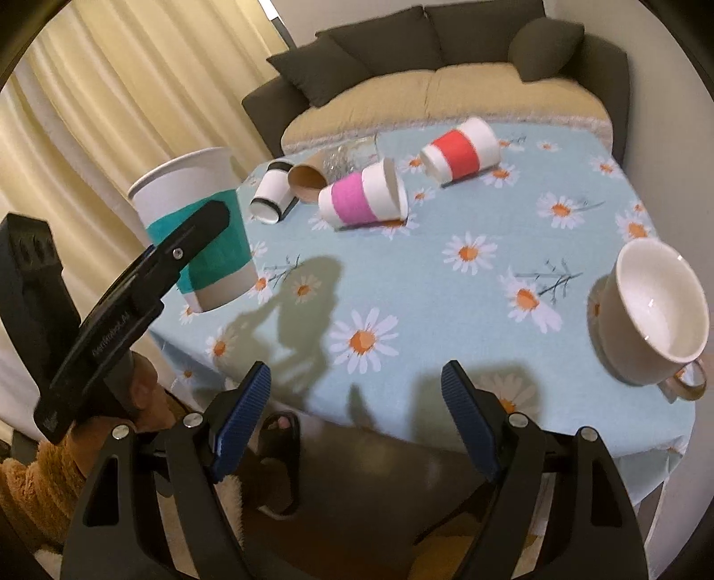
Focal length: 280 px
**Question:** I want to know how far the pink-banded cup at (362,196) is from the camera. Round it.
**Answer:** I'd estimate 28 centimeters.

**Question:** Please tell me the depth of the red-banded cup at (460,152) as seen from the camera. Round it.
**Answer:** Roughly 28 centimeters.

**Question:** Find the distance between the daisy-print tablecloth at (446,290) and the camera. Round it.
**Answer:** Roughly 24 centimeters.

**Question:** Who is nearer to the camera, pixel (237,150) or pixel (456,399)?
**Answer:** That would be pixel (456,399).

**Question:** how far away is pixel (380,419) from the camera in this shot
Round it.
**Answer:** About 20 centimeters from the camera.

